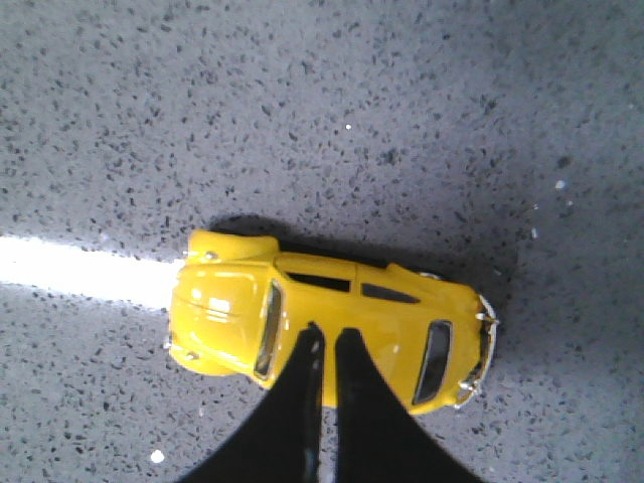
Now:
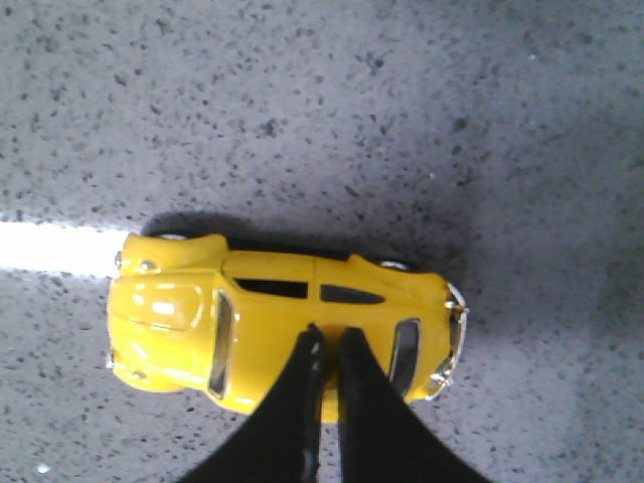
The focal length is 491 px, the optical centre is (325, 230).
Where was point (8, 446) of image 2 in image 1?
[127, 431]
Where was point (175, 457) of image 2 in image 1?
hidden
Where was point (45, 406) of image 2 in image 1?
[167, 395]
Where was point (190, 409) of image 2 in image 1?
hidden
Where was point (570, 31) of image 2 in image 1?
out of view
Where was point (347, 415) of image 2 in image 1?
on the gripper
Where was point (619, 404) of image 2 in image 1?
out of view
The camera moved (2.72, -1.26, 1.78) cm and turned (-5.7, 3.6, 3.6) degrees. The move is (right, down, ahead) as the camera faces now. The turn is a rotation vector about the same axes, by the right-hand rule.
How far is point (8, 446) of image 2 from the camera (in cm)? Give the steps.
In image 1: (127, 431)
Lens distortion: small
Corrected for the turn = (127, 431) rotated by (5.7, -3.6, -3.6) degrees = (110, 393)
Parallax in x = 110 - 8 = 102 px
Pixels from centre = 110 - 325 = -215 px
Depth = (focal length * move right - pixels from centre * move ahead) / parallax = (491 * 2.72 - (-215) * 1.78) / 102 = (1335.52 - (-382.7)) / 102 = 1718.22 / 102 = 16.8 cm
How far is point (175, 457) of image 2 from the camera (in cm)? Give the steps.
In image 1: hidden, so can't triangulate
Estimated depth: about 17.4 cm
